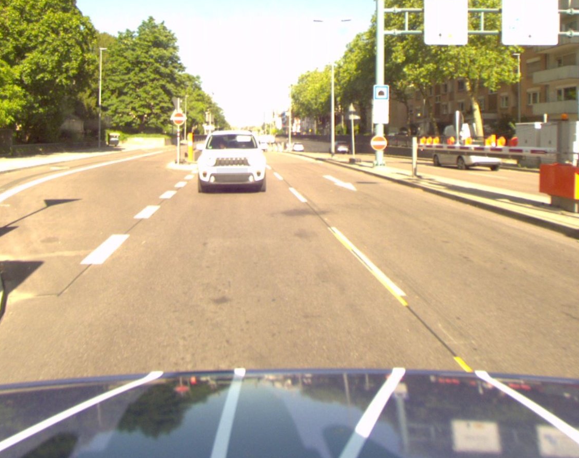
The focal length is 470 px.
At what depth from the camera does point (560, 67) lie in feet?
128

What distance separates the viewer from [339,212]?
10.0 m

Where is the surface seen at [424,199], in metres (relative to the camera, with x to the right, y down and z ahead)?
(3.26, -0.81, 12.20)

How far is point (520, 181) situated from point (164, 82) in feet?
131

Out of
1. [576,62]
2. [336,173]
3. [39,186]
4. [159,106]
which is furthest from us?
[159,106]

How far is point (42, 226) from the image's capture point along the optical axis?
8.07 metres

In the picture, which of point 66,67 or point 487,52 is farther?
point 487,52

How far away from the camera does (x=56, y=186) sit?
1385 centimetres

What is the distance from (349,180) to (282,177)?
2.76 m

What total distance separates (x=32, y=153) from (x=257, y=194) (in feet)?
64.6

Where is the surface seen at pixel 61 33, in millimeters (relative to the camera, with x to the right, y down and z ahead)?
(-13759, -11509, 25327)

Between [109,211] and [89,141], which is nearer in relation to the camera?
[109,211]

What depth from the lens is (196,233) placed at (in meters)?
7.85

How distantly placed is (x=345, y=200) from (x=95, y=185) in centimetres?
809

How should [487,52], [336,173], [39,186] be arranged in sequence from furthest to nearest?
1. [487,52]
2. [336,173]
3. [39,186]

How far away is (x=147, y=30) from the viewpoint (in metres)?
50.0

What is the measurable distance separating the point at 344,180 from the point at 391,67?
30.2m

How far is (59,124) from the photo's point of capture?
29.7 metres

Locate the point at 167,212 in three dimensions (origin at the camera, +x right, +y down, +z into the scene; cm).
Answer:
(-262, -36, 985)

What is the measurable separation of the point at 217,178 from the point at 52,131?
22575 millimetres

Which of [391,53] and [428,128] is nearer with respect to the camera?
[391,53]

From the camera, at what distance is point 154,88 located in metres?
48.9

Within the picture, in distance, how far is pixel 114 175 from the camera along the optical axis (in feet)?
58.4
